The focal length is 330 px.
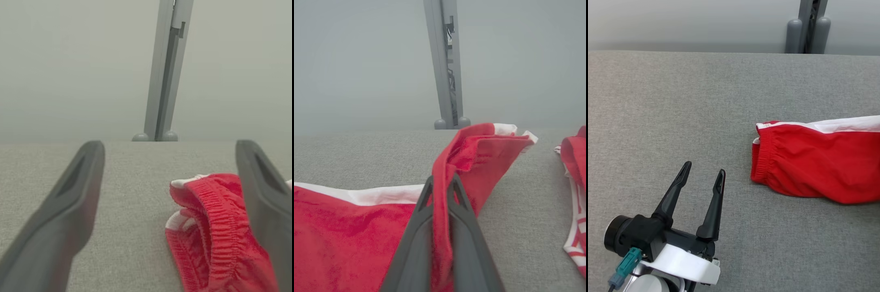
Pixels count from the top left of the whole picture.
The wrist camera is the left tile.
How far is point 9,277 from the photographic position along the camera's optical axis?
0.062 meters

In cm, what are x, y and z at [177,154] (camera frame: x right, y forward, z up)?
(4.3, 44.9, -1.1)

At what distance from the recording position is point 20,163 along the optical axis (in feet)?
1.295

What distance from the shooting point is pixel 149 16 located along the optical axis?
0.666 metres

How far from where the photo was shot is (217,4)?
0.685 m

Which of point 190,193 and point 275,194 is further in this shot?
point 190,193

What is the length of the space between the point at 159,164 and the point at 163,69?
0.375m

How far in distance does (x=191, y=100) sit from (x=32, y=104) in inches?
13.97

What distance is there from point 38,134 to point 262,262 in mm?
623

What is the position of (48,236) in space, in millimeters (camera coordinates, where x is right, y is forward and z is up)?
(-20, 71, -19)

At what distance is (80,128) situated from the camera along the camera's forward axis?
0.754 meters

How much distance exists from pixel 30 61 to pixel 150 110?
277 millimetres

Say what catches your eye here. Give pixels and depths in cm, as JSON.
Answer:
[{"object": "waistband", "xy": [210, 246], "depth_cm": 22.7}]

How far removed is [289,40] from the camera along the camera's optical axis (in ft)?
2.491

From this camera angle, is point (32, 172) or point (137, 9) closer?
point (32, 172)

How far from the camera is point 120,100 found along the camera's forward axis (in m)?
0.742

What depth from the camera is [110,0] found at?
63.5 cm

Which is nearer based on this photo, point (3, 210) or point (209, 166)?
point (3, 210)
